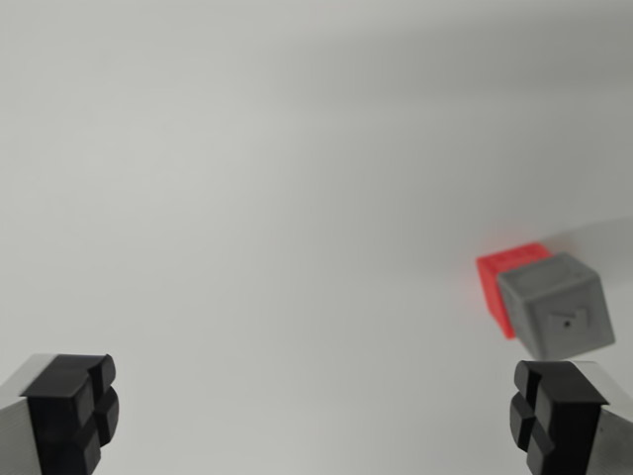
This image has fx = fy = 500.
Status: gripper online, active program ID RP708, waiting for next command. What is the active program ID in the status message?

RP708

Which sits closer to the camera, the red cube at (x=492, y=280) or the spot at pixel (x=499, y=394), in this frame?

red cube at (x=492, y=280)

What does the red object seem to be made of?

Probably plastic

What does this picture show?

Two small blocks, one red and one grey, sit close together on a plain pale surface, with black gripper fingers at the lower corners.

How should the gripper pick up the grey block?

Gently, by two opposite sides

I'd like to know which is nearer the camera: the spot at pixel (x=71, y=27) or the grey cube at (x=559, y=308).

grey cube at (x=559, y=308)

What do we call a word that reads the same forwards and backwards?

It is called a palindrome.

